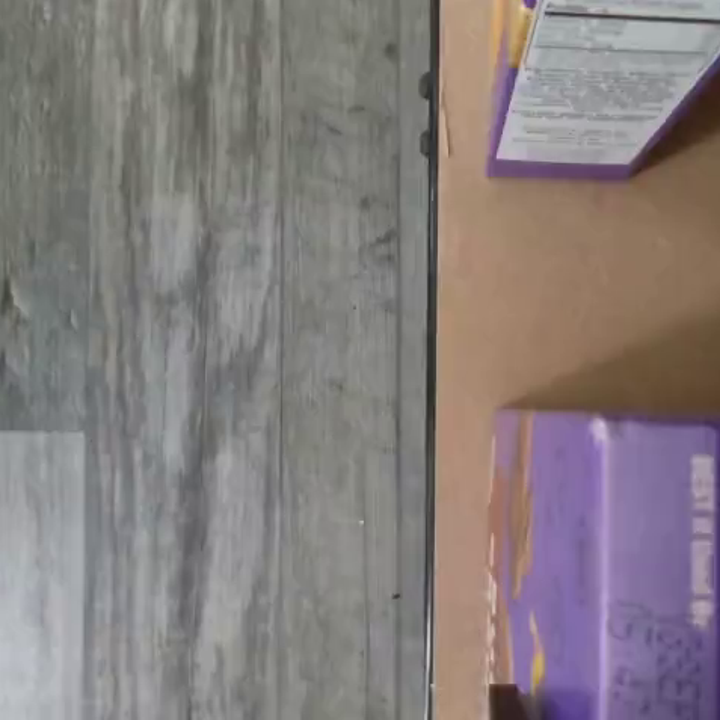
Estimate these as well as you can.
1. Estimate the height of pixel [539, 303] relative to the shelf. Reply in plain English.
Relative to the shelf, the height of pixel [539, 303] is 0.0 inches.
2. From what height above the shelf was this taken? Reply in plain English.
The lens's height over the shelf is 11.9 inches.
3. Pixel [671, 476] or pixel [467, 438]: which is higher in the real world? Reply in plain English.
The one that's higher is pixel [671, 476].
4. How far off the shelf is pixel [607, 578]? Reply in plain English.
Relative to the shelf, the height of pixel [607, 578] is 7.7 inches.
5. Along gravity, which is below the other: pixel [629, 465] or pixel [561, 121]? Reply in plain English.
Of pixel [629, 465] and pixel [561, 121], pixel [561, 121] is lower.
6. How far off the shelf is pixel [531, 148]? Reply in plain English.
Relative to the shelf, the height of pixel [531, 148] is 1.4 inches.
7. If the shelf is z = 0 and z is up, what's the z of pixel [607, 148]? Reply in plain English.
Relative to the shelf, the height of pixel [607, 148] is 1.5 inches.
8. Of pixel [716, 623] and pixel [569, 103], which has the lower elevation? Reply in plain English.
The one that's lower is pixel [569, 103].
